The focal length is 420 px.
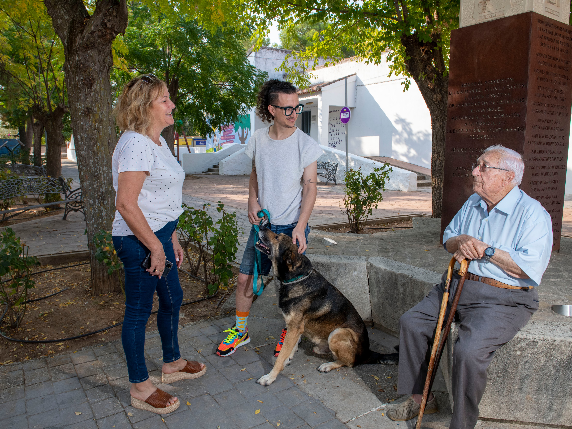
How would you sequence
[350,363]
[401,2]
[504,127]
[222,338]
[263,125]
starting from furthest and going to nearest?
[263,125] > [401,2] > [504,127] > [222,338] > [350,363]

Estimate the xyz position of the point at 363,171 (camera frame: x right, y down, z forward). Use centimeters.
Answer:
(354, -196, 1932)

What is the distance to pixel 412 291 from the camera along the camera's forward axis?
3.53 m

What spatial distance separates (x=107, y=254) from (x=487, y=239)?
3.67 m

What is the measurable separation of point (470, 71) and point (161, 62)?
51.8 feet

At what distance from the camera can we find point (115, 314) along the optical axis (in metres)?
4.41

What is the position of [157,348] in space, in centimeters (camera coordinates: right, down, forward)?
(-110, 114, 363)

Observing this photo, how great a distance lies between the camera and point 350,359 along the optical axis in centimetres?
319

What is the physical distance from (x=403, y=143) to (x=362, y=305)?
20.0m

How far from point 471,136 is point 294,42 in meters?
6.95

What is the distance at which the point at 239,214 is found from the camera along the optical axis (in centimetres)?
1046

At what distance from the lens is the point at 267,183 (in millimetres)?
3416

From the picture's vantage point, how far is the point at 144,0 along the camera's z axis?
6.63 metres

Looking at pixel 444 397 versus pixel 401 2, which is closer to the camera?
pixel 444 397

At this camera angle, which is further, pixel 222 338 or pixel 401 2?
pixel 401 2

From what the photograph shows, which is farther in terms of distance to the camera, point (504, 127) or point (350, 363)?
point (504, 127)

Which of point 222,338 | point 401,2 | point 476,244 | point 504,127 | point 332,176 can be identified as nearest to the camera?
point 476,244

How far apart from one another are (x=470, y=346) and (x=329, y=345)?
1130 millimetres

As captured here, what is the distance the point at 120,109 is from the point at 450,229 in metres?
2.32

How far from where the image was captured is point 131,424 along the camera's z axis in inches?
103

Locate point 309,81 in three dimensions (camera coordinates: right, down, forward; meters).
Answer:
(0.65, -3.72, 11.85)

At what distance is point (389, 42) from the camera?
7539 mm

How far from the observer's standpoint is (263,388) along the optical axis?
9.96 feet
